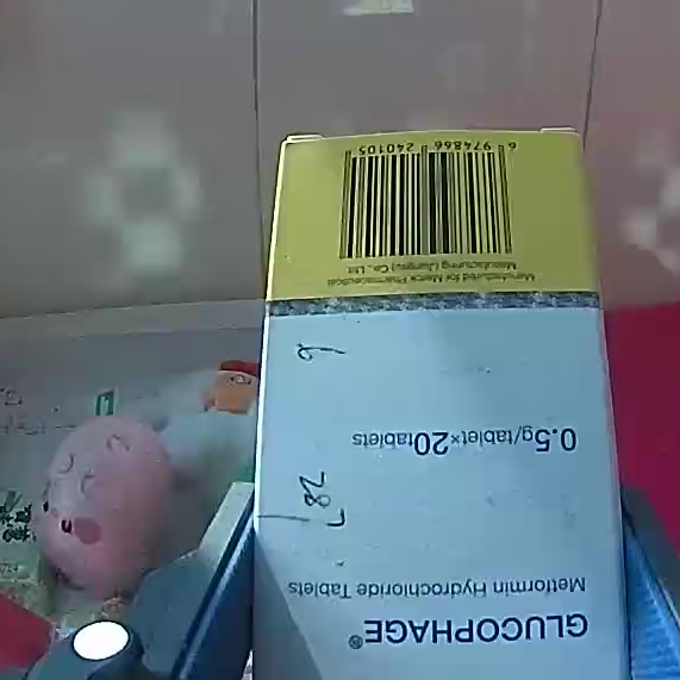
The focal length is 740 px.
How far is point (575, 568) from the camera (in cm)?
10.2
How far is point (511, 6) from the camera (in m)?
0.389
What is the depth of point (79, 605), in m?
0.261
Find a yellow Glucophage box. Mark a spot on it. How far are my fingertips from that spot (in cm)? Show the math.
Where the fingertips would meet: pixel (436, 500), depth: about 13.1 cm
Yellow Glucophage box: pixel (436, 498), depth: about 10.7 cm
Forward = object depth - fingertip depth = 10.7 - 13.1 = -2.4 cm
Right of the fingertips: about 0.0 cm
Down from the fingertips: about -0.7 cm
Distance = sqrt(forward^2 + right^2 + down^2) = sqrt((-2.4)^2 + 0.0^2 + (-0.7)^2) = 2.5 cm
